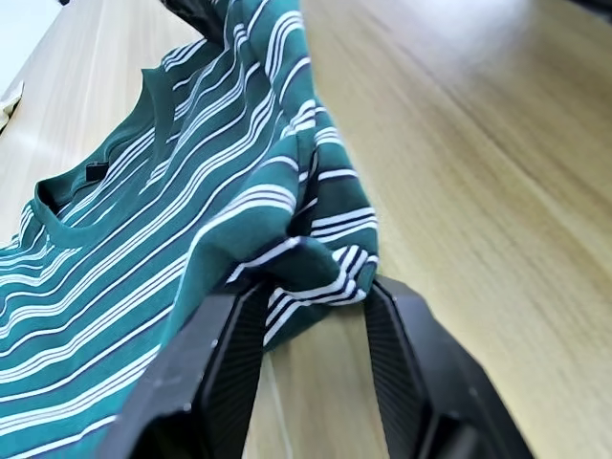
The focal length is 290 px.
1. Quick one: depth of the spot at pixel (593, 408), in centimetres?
6cm
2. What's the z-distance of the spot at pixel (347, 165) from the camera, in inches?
4in
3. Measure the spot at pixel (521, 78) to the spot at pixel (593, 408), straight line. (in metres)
0.09m
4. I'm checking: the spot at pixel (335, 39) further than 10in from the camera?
nope
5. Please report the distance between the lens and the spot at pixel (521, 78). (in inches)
4in
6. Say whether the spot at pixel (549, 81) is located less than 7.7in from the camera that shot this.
yep
